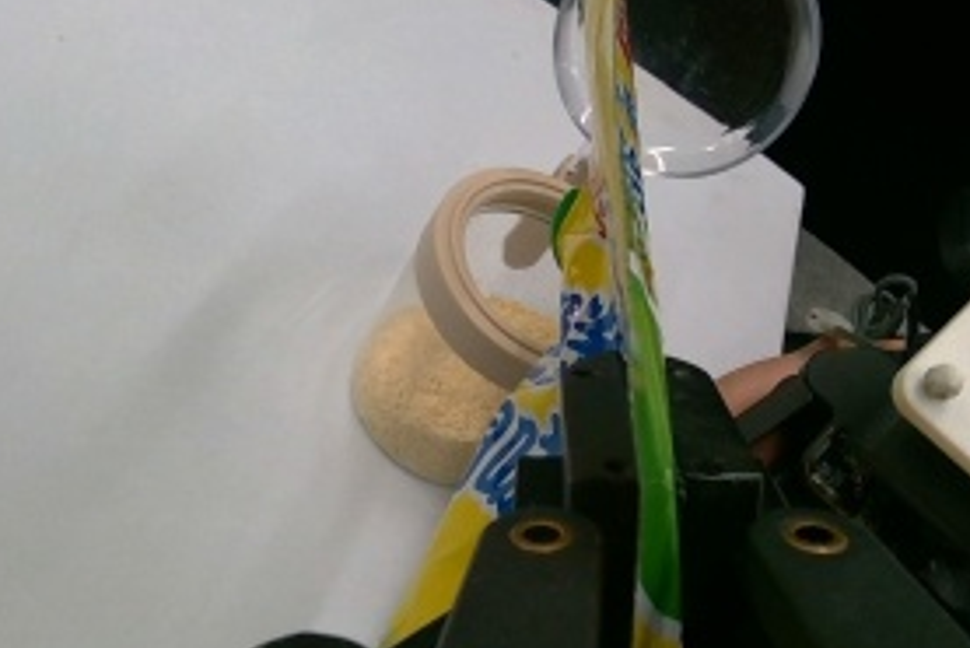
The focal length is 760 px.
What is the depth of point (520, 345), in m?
0.218
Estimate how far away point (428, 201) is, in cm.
35.1
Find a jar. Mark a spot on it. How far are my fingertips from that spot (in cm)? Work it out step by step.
Where the fingertips would meet: at (621, 420), depth ≈ 11.2 cm
Jar: at (463, 331), depth ≈ 21.9 cm
Forward = object depth - fingertip depth = 21.9 - 11.2 = 10.7 cm
Right of the fingertips ≈ -3.6 cm
Down from the fingertips ≈ -2.4 cm
Distance = sqrt(forward^2 + right^2 + down^2) = sqrt(10.7^2 + (-3.6)^2 + (-2.4)^2) = 11.5 cm
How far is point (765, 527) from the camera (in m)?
0.076
